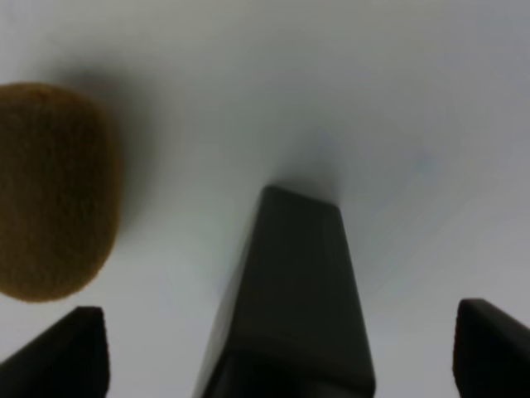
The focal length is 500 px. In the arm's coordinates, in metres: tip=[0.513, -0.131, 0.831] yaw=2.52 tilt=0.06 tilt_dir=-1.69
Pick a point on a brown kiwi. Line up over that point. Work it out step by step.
Brown kiwi: pixel (60, 170)
Spot straight below the gripper: (277, 326)
Gap right in the image ≈ -0.066 m
Gap up in the image ≈ 0.024 m
Image right, in the arm's axes = (cos(yaw), sin(yaw)) = (cos(2.52), sin(2.52)) = (-0.813, 0.582)
Image up, in the arm's axes = (-sin(yaw), cos(yaw)) = (-0.582, -0.813)
Move = gap right × image right + gap up × image up = -0.066 × (-0.813, 0.582) + 0.024 × (-0.582, -0.813) = (0.040, -0.058) m
New position = tip + move = (0.513, -0.131) + (0.040, -0.058) = (0.553, -0.189) m
Distance to move = √(0.040² + (-0.058)²) = 0.070 m
Lined up already (within 0.02 m)? 0.070 ≥ 0.02, so no
